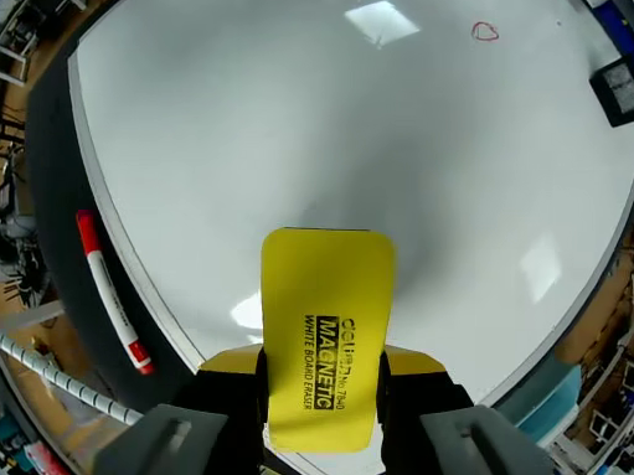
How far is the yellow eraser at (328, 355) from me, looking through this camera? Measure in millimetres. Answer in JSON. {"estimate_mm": 86}
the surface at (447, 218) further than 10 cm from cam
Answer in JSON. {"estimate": true}
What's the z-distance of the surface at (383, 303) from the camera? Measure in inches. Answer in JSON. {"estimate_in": 3.3}
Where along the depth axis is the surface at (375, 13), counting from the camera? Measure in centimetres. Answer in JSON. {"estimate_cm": 14.6}
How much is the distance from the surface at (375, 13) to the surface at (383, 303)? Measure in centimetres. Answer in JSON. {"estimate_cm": 21.0}
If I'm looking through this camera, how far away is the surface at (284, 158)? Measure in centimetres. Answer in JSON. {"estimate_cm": 15.1}
